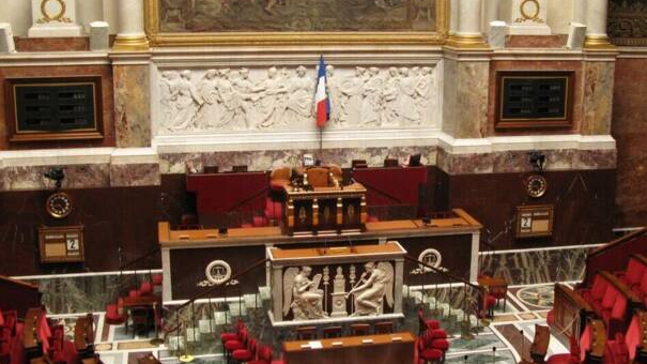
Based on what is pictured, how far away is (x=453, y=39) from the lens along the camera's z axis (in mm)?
15780

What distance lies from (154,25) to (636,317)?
8.63 m

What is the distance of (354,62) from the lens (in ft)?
51.8

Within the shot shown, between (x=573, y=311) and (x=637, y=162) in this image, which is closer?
(x=573, y=311)

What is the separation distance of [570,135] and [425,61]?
2.83 meters

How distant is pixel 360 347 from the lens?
11.6m

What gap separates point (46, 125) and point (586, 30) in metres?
9.09

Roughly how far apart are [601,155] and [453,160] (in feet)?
8.72

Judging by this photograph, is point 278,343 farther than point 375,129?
No

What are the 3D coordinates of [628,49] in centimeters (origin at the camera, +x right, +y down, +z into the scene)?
(541, -234, 1629)

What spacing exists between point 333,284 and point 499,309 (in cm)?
301

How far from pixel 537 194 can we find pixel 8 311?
8770 millimetres

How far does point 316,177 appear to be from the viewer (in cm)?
1441

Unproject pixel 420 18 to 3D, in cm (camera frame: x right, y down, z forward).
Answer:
(170, -285, 1601)

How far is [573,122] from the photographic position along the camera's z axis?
15.9m

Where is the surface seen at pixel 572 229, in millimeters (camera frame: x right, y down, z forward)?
(4346, 830, 16010)

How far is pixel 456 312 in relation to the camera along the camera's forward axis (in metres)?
13.7

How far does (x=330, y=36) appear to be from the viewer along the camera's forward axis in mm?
15627

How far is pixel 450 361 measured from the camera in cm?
1232

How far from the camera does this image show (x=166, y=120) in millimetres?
15134
